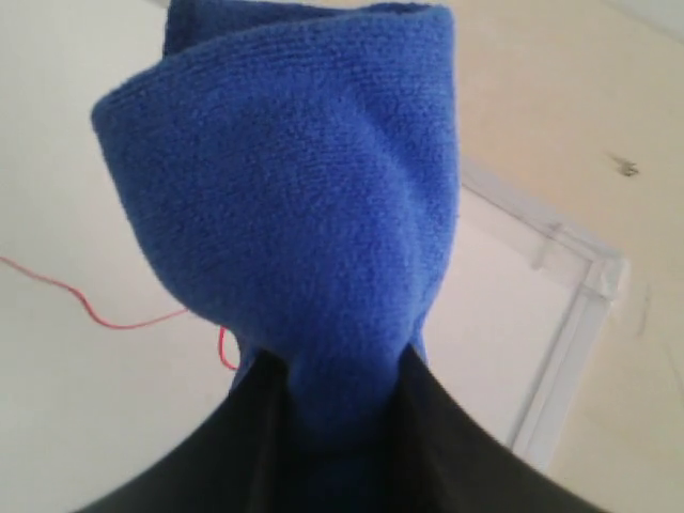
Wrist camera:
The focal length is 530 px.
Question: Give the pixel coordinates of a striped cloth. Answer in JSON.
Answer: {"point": null}

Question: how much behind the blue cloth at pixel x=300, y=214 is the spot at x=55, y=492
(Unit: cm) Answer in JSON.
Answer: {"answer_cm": 9.9}

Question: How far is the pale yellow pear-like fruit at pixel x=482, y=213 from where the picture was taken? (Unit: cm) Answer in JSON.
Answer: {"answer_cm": null}

